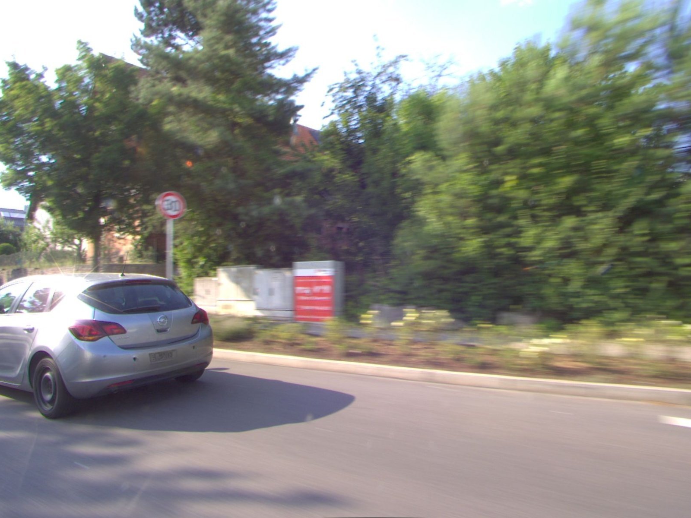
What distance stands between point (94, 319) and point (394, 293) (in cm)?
693

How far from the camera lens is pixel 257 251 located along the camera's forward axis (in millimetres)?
12571

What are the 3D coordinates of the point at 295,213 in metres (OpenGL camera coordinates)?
(-1.38, 1.20, -11.93)

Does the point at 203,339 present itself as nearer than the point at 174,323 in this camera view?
No

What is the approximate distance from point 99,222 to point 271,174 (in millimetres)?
5090

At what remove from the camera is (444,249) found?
9.45 metres

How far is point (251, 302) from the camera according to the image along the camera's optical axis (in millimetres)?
12302

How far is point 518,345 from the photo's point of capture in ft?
21.7

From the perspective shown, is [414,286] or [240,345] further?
[414,286]

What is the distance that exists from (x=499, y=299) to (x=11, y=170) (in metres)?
13.0

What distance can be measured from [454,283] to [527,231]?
6.25 feet

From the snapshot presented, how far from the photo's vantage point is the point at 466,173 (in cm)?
940

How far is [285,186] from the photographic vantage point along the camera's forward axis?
14.0 m

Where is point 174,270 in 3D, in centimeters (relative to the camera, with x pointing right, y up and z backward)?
(-877, -55, -2239)

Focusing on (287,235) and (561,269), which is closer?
(561,269)

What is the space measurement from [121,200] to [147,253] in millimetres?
11223

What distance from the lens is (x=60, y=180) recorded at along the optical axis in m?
10.4

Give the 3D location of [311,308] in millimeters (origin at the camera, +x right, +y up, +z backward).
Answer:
(-877, -1237, -11079)

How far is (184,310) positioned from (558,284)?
6998 millimetres

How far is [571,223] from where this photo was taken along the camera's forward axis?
798 cm

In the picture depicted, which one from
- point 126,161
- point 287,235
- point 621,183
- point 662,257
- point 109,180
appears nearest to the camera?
point 621,183

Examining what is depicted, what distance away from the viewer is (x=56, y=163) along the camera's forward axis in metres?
10.5

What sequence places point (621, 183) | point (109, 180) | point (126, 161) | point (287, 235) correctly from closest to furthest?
1. point (621, 183)
2. point (126, 161)
3. point (109, 180)
4. point (287, 235)
